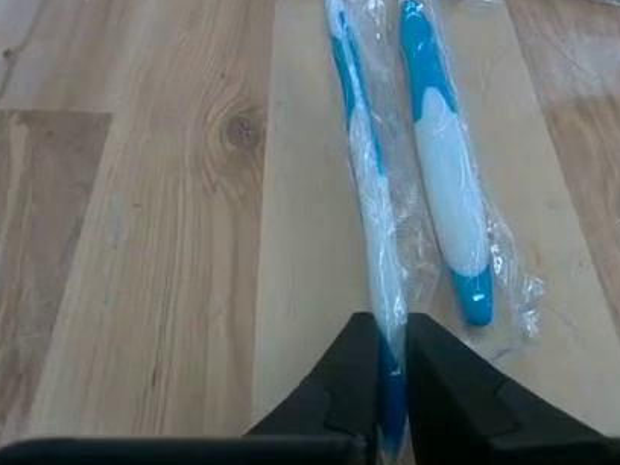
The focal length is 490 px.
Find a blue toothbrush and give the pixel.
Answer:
(363, 154)

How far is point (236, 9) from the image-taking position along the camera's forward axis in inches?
6.11

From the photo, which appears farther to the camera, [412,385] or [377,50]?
[377,50]

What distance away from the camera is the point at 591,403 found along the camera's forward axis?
3.80 inches

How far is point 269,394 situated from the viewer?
97 mm

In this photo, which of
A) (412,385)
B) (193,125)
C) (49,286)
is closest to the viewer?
(412,385)

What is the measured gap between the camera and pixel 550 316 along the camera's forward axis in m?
0.106

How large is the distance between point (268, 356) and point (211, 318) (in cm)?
1.5

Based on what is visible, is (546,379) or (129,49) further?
(129,49)

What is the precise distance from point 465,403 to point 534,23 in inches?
5.38

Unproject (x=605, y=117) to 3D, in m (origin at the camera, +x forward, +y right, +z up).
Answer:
(0.138, 0.087, 0.034)

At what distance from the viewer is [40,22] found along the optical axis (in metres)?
0.149

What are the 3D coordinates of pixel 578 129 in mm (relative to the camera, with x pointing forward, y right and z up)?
(135, 77, 29)

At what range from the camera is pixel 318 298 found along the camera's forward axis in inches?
4.23

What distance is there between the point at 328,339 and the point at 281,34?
3.75 inches

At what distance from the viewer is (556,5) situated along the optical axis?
15.7 cm

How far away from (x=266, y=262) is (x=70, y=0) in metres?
0.106

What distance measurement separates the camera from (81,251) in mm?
112
